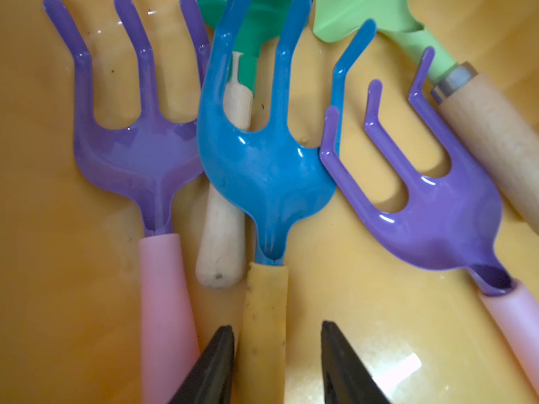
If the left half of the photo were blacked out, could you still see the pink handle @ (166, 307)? No.
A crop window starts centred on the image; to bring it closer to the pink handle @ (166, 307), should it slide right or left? Left.
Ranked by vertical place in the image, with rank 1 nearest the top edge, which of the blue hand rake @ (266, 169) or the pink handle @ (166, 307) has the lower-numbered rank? The blue hand rake.
